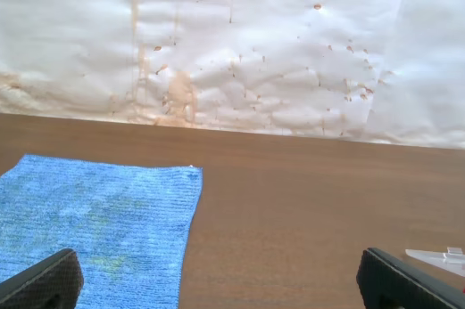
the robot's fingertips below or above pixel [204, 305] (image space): above
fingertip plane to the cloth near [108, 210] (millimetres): 226
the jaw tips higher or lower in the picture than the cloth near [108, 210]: lower
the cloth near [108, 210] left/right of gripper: left
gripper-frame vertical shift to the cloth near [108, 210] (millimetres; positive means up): -150
